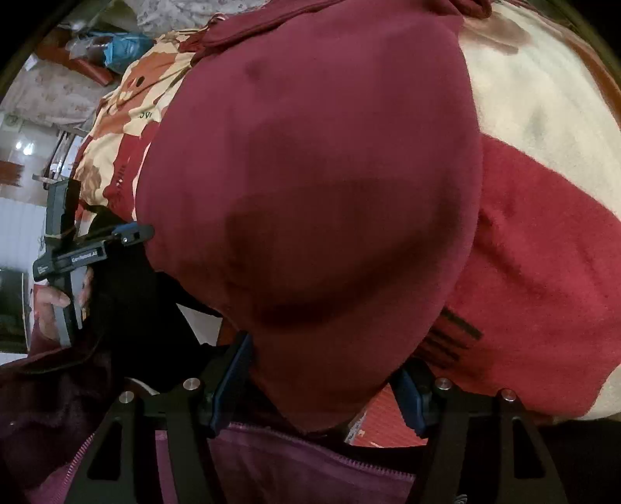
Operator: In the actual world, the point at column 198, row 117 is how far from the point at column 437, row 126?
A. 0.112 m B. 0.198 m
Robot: B
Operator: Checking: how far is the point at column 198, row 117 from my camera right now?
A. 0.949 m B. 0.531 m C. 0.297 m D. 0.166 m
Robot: D
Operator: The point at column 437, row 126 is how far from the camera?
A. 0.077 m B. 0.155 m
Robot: A
